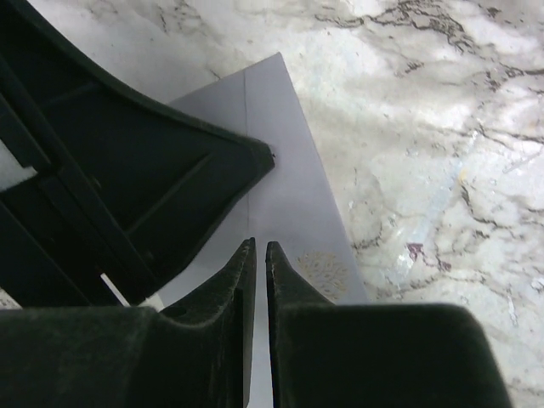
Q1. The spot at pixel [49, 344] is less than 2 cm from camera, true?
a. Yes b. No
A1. b

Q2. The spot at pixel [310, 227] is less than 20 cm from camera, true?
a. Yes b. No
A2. a

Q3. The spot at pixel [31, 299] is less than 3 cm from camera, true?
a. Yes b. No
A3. b

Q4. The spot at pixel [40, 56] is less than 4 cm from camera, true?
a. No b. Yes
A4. a

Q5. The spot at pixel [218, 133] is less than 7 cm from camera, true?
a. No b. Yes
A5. a

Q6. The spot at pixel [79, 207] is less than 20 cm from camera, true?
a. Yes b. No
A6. a

